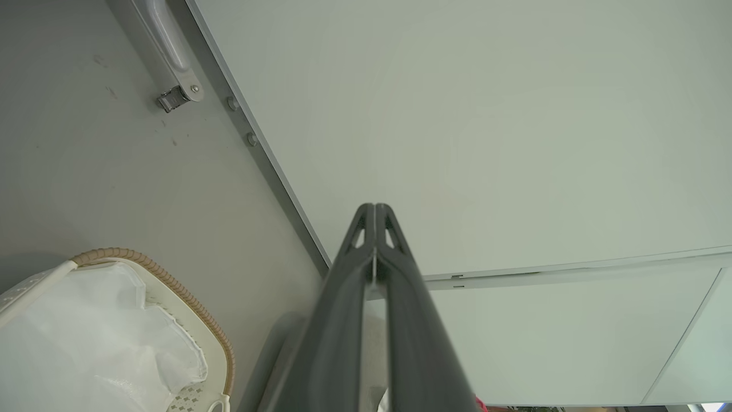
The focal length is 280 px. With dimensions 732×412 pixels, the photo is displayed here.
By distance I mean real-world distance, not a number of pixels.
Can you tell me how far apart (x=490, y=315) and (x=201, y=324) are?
0.936 m

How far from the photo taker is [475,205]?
74.4 centimetres

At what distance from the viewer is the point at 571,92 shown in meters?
0.533

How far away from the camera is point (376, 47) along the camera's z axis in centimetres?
55.8

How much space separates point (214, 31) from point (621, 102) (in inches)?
33.21

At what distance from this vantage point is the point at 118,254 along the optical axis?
0.305 m

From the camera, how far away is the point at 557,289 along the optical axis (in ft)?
2.817

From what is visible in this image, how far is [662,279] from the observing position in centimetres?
75.5

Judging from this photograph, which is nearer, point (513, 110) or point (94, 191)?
point (94, 191)

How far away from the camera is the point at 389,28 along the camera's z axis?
53.4 cm

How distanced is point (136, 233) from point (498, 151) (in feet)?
2.437

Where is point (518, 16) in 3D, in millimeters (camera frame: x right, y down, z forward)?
(268, -317, 482)

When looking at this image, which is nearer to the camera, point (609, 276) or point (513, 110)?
point (513, 110)

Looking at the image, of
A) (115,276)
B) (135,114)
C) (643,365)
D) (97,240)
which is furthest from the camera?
(643,365)

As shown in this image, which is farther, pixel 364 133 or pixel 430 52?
pixel 364 133

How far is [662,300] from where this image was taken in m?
0.802

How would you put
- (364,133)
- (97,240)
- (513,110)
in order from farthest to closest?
(364,133) → (513,110) → (97,240)

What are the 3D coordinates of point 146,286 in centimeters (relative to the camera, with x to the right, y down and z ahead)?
(-29.4, 12.4, 35.8)

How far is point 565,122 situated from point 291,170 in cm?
65.5

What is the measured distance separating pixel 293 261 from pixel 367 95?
0.569 meters

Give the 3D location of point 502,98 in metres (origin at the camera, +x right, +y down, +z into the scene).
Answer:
(0.280, -0.200, 0.570)

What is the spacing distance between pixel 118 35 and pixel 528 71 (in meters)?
0.767

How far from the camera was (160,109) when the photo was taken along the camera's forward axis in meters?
0.540
